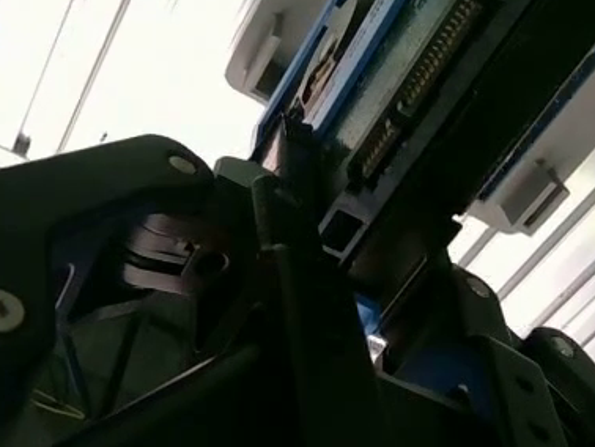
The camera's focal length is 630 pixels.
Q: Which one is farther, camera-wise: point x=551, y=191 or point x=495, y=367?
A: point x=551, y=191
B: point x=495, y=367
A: A
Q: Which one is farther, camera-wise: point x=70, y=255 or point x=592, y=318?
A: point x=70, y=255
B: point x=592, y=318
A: B
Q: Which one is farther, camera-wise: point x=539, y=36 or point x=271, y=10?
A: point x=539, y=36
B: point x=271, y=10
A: B
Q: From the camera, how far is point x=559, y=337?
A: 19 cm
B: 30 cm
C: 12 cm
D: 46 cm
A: C
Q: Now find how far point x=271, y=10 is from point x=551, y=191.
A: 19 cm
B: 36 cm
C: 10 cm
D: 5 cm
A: A
